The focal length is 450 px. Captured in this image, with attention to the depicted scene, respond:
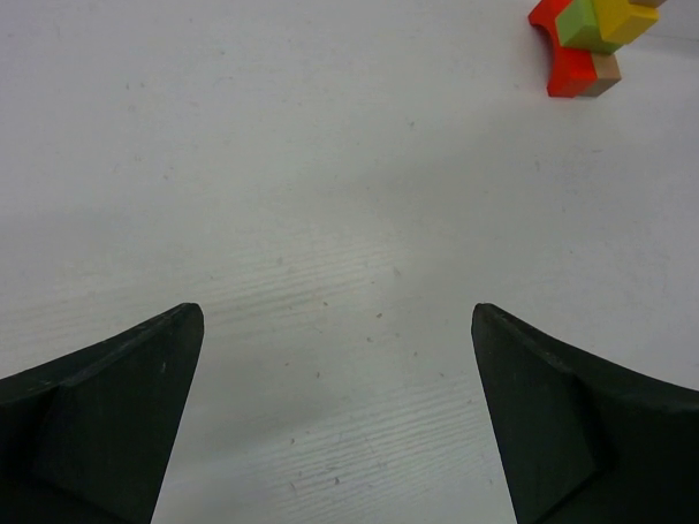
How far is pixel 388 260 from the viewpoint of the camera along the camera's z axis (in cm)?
27.7

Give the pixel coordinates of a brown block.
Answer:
(607, 76)

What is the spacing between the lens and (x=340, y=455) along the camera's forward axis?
0.241 meters

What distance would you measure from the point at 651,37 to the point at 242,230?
0.423 metres

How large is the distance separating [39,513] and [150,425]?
37mm

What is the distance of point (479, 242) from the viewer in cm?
30.0

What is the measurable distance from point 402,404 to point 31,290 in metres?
0.201

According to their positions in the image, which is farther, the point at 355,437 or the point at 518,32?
the point at 518,32

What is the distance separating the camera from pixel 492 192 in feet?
1.026

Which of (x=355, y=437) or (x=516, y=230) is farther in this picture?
(x=516, y=230)

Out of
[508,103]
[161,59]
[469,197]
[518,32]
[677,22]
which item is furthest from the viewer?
[677,22]

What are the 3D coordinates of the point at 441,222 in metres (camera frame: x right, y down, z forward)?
(0.061, -0.026, 0.295)

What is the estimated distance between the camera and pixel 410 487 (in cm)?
24.7

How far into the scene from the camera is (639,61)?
0.398 m

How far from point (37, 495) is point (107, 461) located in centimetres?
2.0

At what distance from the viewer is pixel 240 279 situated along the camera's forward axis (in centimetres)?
24.8

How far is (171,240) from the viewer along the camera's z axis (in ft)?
0.795

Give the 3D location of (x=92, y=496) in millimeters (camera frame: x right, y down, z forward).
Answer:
(-52, 47, 90)
